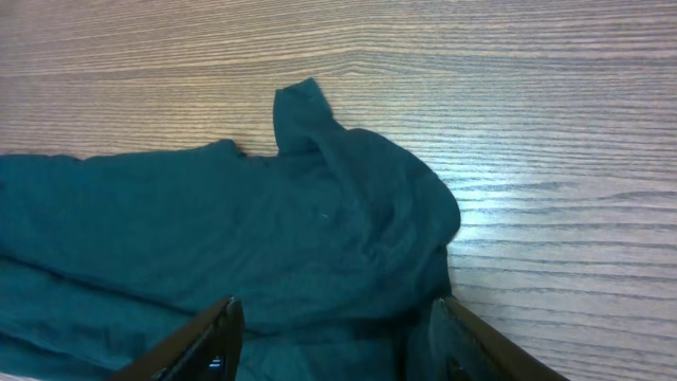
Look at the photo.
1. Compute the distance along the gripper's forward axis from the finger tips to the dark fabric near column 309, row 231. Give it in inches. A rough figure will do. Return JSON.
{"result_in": 6}
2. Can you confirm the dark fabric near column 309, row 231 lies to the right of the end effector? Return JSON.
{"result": false}
